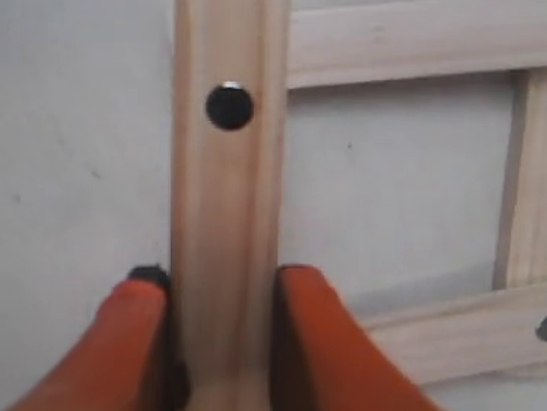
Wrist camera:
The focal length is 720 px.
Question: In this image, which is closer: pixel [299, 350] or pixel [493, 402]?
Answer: pixel [299, 350]

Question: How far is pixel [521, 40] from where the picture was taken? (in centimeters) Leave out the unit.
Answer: 15.7

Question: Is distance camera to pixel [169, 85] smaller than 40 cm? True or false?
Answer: True.

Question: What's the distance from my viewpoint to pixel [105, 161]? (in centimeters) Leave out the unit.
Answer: 16.3

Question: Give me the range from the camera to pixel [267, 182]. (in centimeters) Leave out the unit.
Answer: 10.5

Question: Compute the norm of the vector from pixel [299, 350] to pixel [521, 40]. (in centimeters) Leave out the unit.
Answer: 9.9

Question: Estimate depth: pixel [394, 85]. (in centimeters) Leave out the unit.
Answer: 16.9

